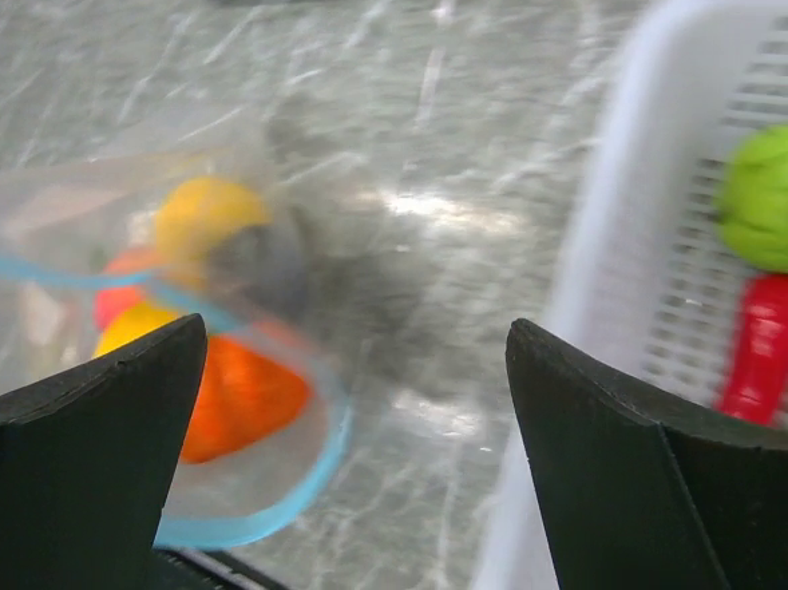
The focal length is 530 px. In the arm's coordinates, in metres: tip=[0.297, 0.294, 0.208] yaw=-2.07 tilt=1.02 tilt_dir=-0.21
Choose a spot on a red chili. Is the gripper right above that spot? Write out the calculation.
Red chili: at (751, 399)
Where the gripper would land: (497, 319)
Offset right in the picture ≈ 0.124 m
Offset up in the picture ≈ -0.036 m
Picture right, in the arm's axes = (cos(yaw), sin(yaw)) = (cos(-2.07), sin(-2.07)) = (-0.479, -0.878)
Picture up, in the arm's axes = (-sin(yaw), cos(yaw)) = (0.878, -0.479)
Move = offset right × picture right + offset up × picture up = 0.124 × (-0.479, -0.878) + (-0.036) × (0.878, -0.479) = (-0.091, -0.092) m
New position = tip + move = (0.297, 0.294) + (-0.091, -0.092) = (0.206, 0.202) m
Distance to move = √((-0.091)² + (-0.092)²) = 0.129 m
Lined up (within 0.02 m)? 0.129 ≥ 0.02, so no
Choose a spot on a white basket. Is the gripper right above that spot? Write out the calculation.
White basket: at (646, 292)
Where the gripper would land: (497, 319)
Offset right in the picture ≈ 0.084 m
Offset up in the picture ≈ 0.016 m
Picture right, in the arm's axes = (cos(yaw), sin(yaw)) = (cos(-2.07), sin(-2.07)) = (-0.479, -0.878)
Picture up, in the arm's axes = (-sin(yaw), cos(yaw)) = (0.878, -0.479)
Move = offset right × picture right + offset up × picture up = 0.084 × (-0.479, -0.878) + 0.016 × (0.878, -0.479) = (-0.026, -0.081) m
New position = tip + move = (0.297, 0.294) + (-0.026, -0.081) = (0.271, 0.213) m
Distance to move = √((-0.026)² + (-0.081)²) = 0.085 m
Lined up (within 0.02 m)? 0.085 ≥ 0.02, so no
